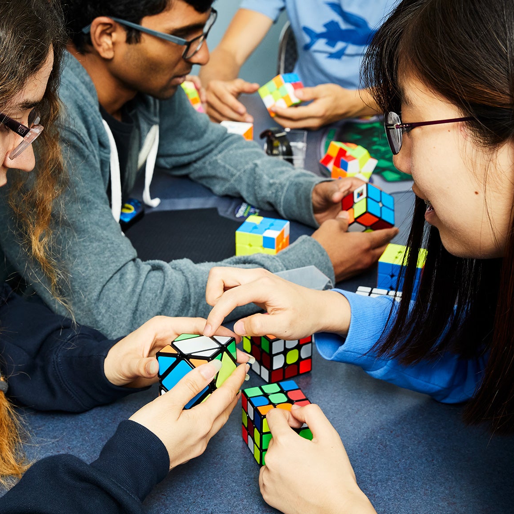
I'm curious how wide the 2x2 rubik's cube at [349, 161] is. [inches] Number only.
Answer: 2.0
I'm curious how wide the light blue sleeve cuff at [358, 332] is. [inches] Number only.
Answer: 3.4
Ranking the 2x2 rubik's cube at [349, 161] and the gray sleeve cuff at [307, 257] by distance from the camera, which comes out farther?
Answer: 2x2 rubik's cube
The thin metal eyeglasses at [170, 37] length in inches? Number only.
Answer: 6.4
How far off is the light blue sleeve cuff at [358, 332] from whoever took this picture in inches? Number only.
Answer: 29.7
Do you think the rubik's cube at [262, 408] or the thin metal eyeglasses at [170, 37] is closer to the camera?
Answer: rubik's cube
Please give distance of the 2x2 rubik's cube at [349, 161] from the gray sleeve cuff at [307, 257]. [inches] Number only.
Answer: 10.4
